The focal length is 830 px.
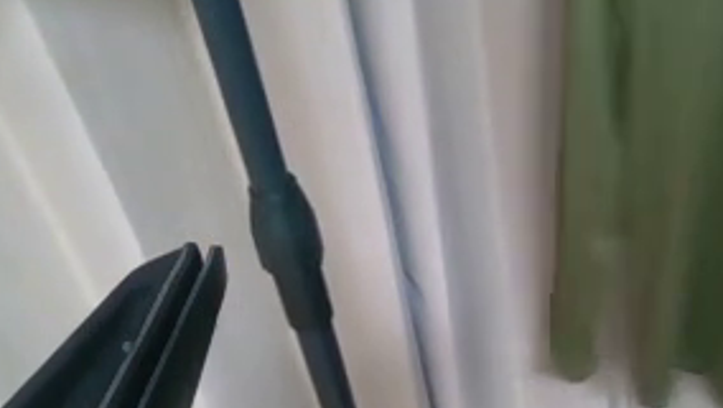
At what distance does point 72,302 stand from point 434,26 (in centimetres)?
40.7

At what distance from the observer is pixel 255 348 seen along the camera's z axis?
858 mm

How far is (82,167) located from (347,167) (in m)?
0.209

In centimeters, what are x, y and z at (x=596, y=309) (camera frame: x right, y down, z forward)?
(23.0, 10.3, 77.9)

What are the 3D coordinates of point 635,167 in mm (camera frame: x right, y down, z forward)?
(224, -30, 661)

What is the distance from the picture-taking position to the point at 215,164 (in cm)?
74.6

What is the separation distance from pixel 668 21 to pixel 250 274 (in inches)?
17.62

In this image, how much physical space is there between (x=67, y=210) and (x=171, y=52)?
0.533 feet

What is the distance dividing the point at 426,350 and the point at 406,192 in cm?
21.2

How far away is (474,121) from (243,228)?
0.781 feet

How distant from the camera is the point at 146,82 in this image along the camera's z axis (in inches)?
26.55

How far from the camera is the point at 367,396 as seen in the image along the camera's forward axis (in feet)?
3.022

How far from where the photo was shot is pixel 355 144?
2.324 ft

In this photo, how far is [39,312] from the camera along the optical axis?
0.764m

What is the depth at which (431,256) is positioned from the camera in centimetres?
79.1

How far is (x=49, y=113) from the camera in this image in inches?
25.36

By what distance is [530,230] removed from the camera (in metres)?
0.874

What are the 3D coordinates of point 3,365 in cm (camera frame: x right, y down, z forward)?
(-31.4, 14.6, 75.8)
